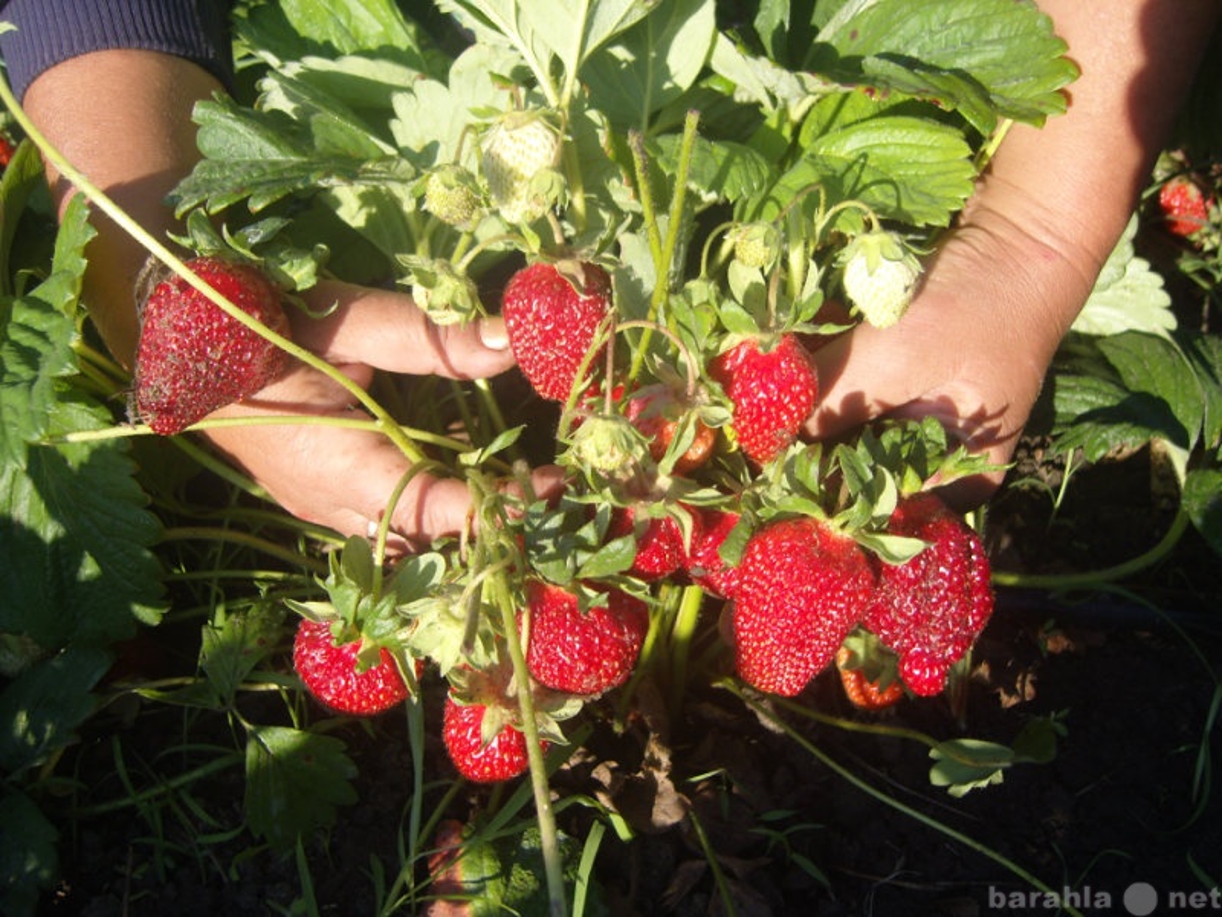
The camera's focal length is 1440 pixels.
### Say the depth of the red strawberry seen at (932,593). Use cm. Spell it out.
thirty-seven centimetres

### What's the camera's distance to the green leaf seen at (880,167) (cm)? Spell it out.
forty-two centimetres

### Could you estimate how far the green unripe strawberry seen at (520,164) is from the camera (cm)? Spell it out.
thirty-five centimetres

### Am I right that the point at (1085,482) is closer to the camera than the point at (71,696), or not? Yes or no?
no

